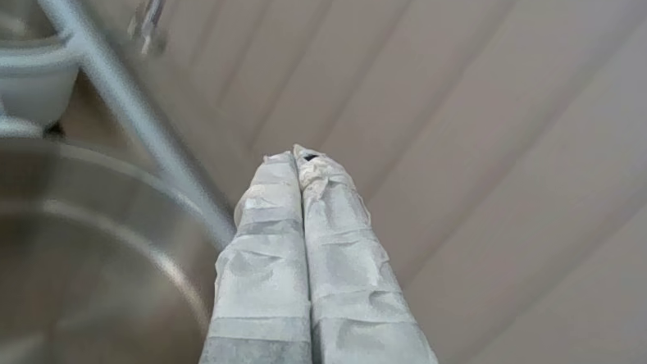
the point at column 117, row 127 distance from lens - 70.8 cm
distance from the point at column 628, row 318 to the point at column 430, row 141 - 18.2 cm
camera distance difference the point at column 261, row 32 vs the point at column 79, row 352 - 13.9 cm
distance camera to the point at column 534, row 200 - 39.4 cm
the point at column 193, row 43/the point at column 430, row 141 farther from lens - the point at column 193, row 43
